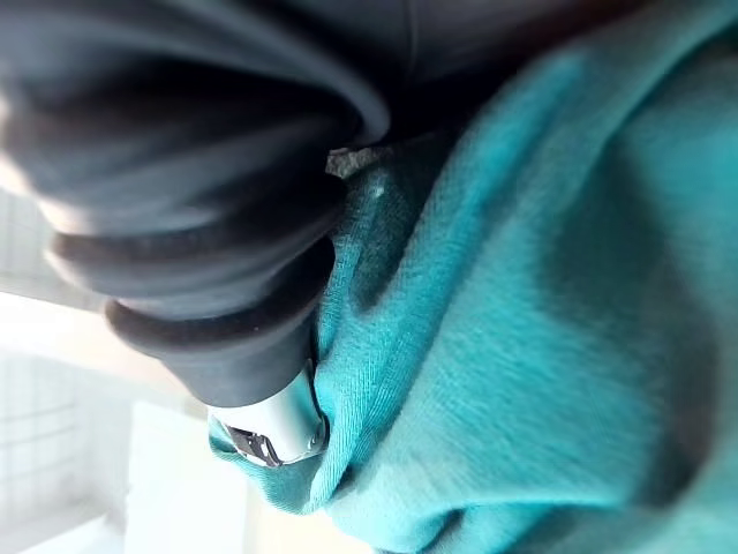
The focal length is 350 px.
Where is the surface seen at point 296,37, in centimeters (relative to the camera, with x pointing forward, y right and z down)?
(4.8, -0.9, -3.5)

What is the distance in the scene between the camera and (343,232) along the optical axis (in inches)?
2.82

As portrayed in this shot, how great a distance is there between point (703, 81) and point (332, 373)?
77 mm

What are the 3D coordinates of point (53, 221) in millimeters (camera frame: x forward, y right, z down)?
(59, -52, -12)

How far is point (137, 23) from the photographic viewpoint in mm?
39

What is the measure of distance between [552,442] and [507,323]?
19mm

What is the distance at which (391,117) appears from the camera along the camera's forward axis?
0.074 meters

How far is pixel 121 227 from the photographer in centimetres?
5.8

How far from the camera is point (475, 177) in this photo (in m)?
0.061

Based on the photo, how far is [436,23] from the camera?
0.195 ft

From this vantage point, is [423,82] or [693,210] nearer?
[693,210]

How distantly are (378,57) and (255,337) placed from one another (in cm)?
5.5

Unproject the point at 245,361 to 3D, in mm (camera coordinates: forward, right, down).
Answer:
(70, -23, 14)

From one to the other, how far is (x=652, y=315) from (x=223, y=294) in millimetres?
71

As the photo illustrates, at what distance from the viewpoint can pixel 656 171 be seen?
0.054m

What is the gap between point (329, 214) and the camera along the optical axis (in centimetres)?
6.4

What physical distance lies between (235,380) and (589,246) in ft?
0.229

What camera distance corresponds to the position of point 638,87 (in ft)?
0.173

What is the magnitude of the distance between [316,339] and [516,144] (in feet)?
0.179

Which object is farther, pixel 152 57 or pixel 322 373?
pixel 322 373
